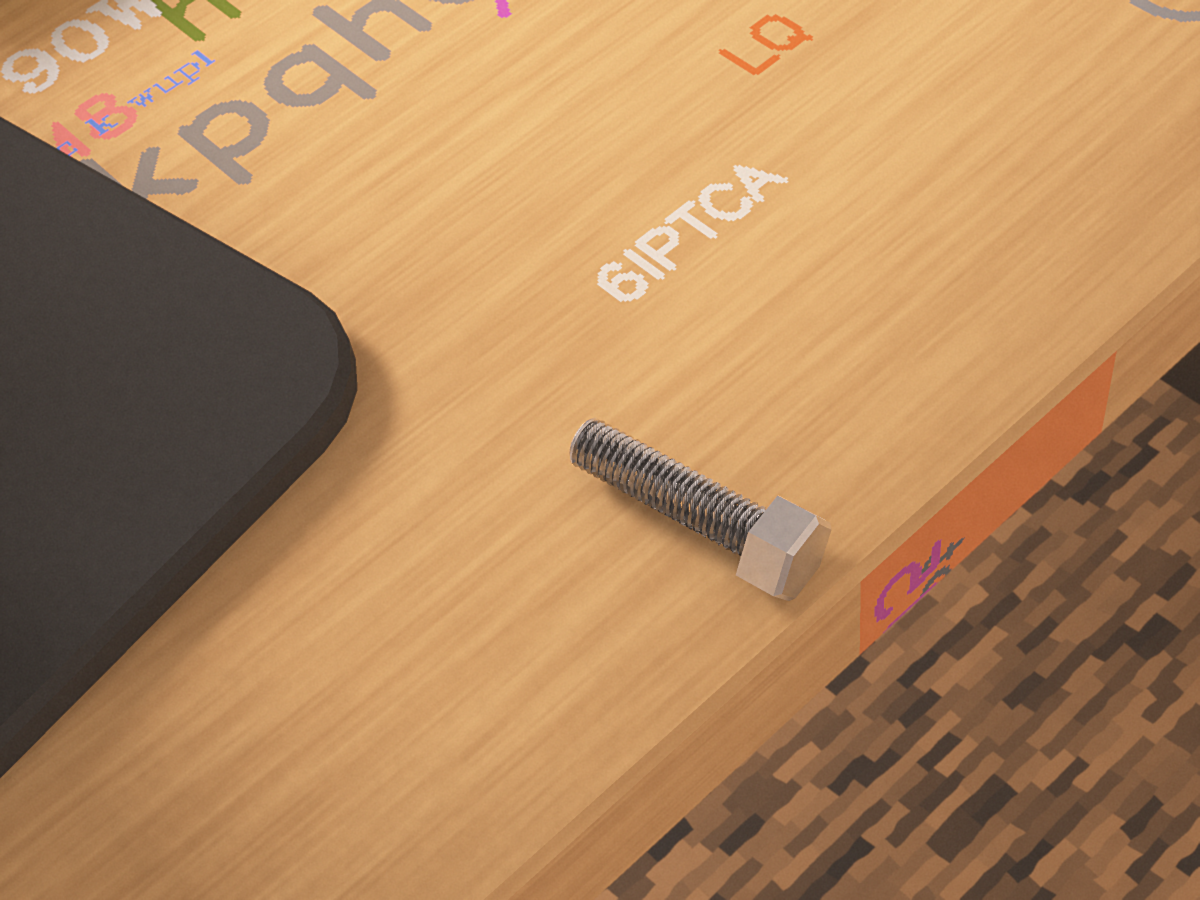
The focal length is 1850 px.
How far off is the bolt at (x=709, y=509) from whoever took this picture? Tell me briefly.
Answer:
The bolt at (x=709, y=509) sits about 32.4 cm away.
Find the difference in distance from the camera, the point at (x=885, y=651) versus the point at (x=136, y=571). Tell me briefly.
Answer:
The gap is 102.8 cm.
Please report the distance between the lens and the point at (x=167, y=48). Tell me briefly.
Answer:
Looks like 43.1 cm.
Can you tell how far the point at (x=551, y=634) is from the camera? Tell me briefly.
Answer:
About 32.6 cm from the camera.
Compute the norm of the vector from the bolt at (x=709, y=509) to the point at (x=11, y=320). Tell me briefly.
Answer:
Somewhere around 14.9 cm.
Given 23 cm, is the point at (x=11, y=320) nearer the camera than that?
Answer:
no
